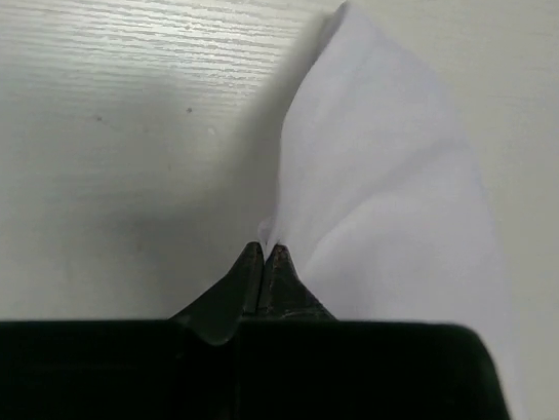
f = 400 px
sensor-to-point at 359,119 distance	19.5 cm
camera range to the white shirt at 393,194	21.3 cm
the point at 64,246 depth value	17.6 cm
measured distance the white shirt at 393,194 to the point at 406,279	5.5 cm
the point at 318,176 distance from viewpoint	19.7 cm
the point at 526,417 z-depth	31.1 cm
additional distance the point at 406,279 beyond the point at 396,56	4.3 cm
